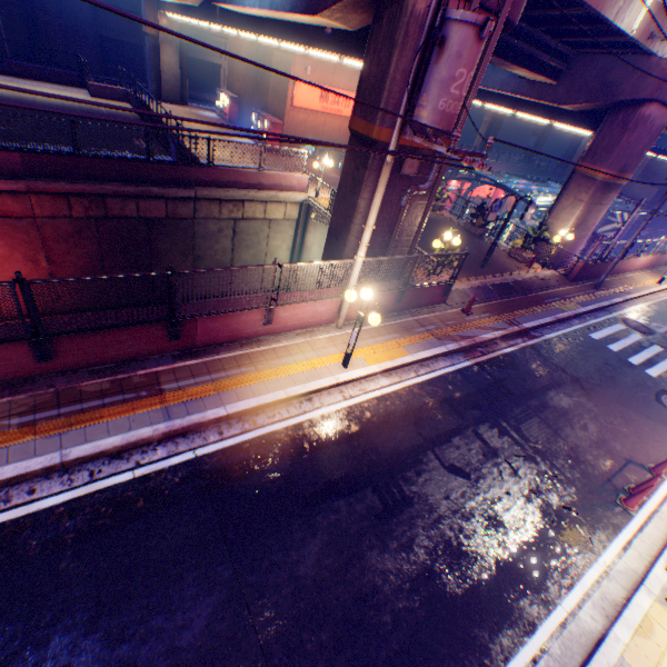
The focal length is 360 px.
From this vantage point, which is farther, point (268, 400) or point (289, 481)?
point (268, 400)

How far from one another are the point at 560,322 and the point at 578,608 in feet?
37.8

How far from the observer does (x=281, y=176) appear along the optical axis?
1832 centimetres

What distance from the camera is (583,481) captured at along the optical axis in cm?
836

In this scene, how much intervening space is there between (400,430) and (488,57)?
384 inches

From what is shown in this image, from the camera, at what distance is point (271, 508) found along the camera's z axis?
6.22m

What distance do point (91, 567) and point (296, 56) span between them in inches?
1068

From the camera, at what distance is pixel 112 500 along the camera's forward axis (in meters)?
5.73

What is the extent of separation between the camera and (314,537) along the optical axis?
6008 millimetres

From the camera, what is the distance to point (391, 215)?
1128cm

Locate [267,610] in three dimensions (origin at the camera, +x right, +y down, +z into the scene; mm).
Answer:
(-945, 3950, 5085)

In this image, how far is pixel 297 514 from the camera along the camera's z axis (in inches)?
246

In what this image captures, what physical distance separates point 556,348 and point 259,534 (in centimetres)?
1222

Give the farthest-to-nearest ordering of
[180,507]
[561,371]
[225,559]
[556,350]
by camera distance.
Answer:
[556,350] > [561,371] > [180,507] > [225,559]

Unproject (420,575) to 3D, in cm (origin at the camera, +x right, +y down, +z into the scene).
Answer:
(144, 401, 593)

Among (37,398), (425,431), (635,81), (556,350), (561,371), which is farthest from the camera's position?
(635,81)

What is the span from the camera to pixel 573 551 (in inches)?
272

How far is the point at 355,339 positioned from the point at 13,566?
6890 millimetres

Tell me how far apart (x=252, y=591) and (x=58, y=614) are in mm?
2443

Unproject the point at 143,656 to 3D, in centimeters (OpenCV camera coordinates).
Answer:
(-236, 402, 444)

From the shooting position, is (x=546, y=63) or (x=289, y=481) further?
(x=546, y=63)

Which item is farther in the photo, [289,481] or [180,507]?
[289,481]

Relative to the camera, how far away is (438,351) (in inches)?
427
